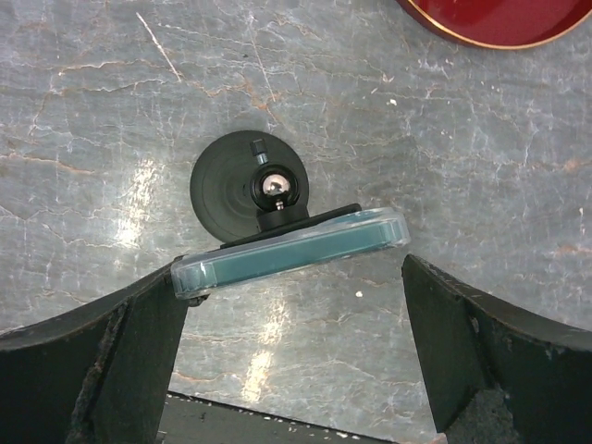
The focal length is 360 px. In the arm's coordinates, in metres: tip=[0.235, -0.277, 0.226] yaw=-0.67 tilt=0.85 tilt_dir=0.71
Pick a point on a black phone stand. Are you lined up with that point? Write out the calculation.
Black phone stand: at (227, 189)
Where the gripper would land if it went straight down: (257, 232)
Error right in the picture ~ -0.028 m
Error up in the picture ~ 0.042 m
Picture right, in the arm's axes = (cos(yaw), sin(yaw)) = (cos(-0.67), sin(-0.67)) = (0.784, -0.621)
Picture up, in the arm's axes = (-sin(yaw), cos(yaw)) = (0.621, 0.784)
Move = error right * picture right + error up * picture up = -0.028 * (0.784, -0.621) + 0.042 * (0.621, 0.784) = (0.004, 0.050) m
Target = tip + move = (0.235, -0.277) + (0.004, 0.050) = (0.239, -0.227) m
Distance to move = sqrt(0.004**2 + 0.050**2) = 0.050 m
Lined up (within 0.02 m)? 0.050 >= 0.02, so no
